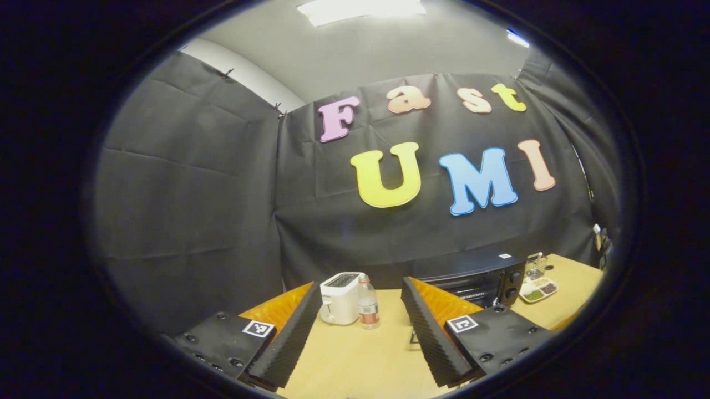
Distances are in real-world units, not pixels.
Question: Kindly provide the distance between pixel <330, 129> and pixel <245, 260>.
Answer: about 1043 mm

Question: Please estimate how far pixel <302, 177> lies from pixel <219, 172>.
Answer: about 498 mm

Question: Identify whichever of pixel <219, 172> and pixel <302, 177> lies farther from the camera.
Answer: pixel <302, 177>

